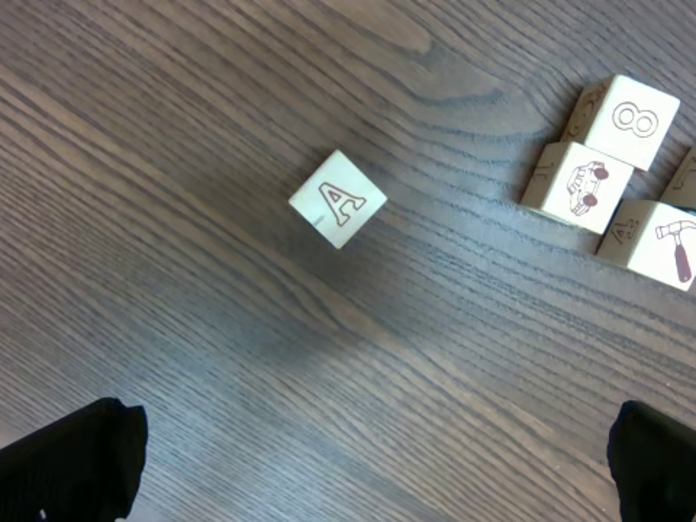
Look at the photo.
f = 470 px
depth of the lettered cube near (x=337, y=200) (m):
0.193
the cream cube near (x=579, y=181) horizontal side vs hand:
right
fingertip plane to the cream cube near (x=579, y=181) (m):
0.117
